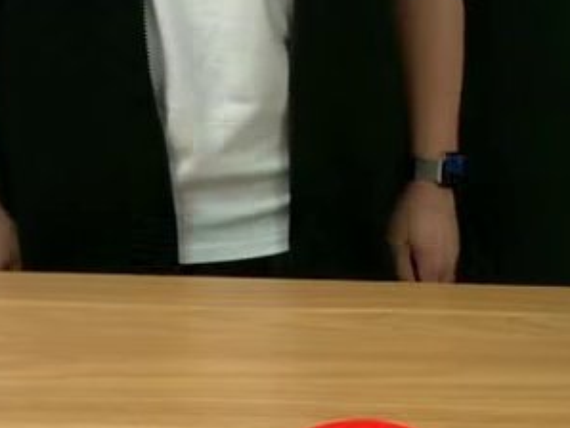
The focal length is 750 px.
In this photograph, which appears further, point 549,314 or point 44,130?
point 44,130

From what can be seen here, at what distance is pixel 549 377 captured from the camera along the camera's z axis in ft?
1.548

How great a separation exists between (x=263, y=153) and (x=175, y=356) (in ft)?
0.719

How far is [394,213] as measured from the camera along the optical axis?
27.24 inches

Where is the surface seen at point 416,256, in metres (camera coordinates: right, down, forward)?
(0.121, 0.040, 0.682)

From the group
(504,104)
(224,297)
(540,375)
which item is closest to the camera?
(540,375)

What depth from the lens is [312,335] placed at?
1.779 feet

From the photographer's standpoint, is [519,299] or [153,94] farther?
[153,94]

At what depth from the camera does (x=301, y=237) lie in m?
0.691

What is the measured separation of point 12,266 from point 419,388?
1.387ft

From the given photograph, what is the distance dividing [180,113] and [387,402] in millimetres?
322

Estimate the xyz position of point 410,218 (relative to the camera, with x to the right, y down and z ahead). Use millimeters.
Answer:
(115, 5, 680)

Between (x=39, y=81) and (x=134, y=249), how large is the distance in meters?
0.162

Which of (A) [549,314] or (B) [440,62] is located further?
(B) [440,62]

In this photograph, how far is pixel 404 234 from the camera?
68.4cm

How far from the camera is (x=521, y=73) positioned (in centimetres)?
73.9

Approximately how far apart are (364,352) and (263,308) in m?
0.106

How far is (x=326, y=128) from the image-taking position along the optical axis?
66.2cm

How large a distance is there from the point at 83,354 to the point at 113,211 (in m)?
0.190

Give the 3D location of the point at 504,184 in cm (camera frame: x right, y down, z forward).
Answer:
(22.9, -3.1, 76.9)

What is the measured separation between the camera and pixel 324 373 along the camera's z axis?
49.0 cm

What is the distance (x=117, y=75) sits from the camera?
652mm

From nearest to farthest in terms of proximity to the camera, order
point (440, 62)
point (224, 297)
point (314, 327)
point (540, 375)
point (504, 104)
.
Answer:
point (540, 375) → point (314, 327) → point (224, 297) → point (440, 62) → point (504, 104)
